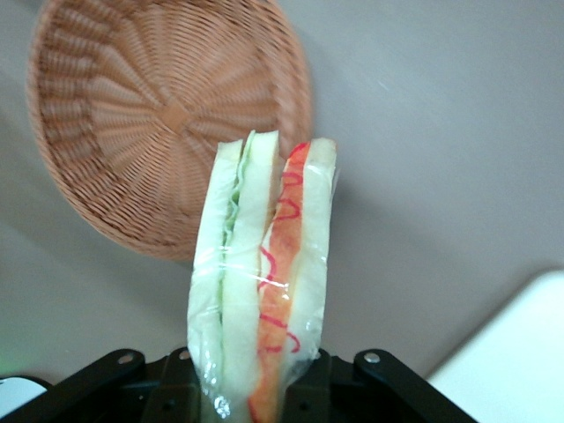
hey which is further back, point (137, 55) or point (272, 281) Point (137, 55) is further away.
So how far away from us is point (275, 255) in this picture in millimeters? No need to be exact. It's about 109 mm away.
I need to know if point (203, 271) is closer than 50 mm to the camera. No
point (174, 378) further than 200 mm from cam No
what is distance of point (178, 177) to the camera
Use millimeters. No need to be exact. Roughly 382 mm from the viewpoint.
What depth would a depth sensor at the camera report for point (278, 319) in millimeters? No need to be exact. It's about 102 mm away.
